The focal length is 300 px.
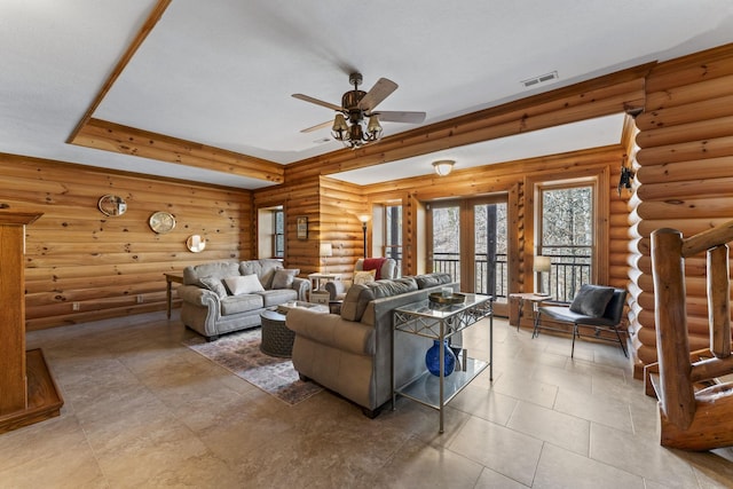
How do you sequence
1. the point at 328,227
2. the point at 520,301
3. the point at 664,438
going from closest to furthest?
the point at 664,438 < the point at 520,301 < the point at 328,227

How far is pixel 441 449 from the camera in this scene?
6.33 feet

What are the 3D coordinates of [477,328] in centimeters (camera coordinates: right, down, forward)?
(167, 126, 460)

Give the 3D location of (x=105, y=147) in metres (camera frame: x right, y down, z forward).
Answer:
(-3.45, -1.29, 4.04)

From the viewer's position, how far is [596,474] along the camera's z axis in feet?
5.65

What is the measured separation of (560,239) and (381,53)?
3895mm

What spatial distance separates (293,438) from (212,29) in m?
2.91

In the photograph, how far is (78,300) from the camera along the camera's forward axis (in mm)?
4945

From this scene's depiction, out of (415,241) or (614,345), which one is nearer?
(614,345)

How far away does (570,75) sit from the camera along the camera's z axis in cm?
285

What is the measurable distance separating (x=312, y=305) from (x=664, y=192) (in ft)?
11.8

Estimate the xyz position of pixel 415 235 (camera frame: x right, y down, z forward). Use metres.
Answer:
(0.96, -0.18, 6.02)

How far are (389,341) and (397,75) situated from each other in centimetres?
236

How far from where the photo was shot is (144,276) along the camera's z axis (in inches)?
222

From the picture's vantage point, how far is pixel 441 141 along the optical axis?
4082 millimetres

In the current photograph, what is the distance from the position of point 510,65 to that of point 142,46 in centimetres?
302

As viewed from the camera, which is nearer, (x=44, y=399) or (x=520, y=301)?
(x=44, y=399)

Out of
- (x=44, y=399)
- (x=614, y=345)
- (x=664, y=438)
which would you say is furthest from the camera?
(x=614, y=345)

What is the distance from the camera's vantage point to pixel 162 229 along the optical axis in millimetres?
5797

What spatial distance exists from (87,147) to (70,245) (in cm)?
194

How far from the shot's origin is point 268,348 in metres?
3.50

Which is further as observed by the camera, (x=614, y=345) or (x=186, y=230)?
(x=186, y=230)

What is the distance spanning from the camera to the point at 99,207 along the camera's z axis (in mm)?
5129
